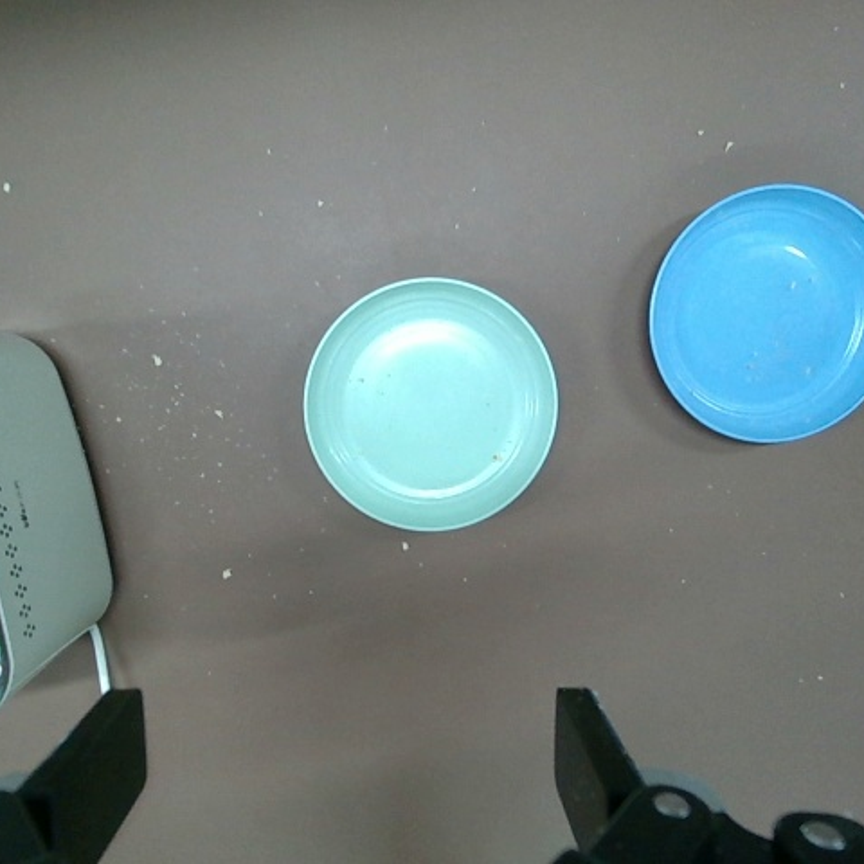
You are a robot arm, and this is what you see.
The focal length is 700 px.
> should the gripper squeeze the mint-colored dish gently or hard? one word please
gently
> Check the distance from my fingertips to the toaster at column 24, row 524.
0.372 m.
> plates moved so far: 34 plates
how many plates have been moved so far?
34 plates
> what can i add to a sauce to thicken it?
a cornstarch slurry
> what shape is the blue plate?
it's round.
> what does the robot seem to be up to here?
it looks like a tabletop pick-and-place task, maybe involving the plates.
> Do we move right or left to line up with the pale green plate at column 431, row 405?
Right.
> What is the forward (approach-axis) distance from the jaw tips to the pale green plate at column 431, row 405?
0.403 m.
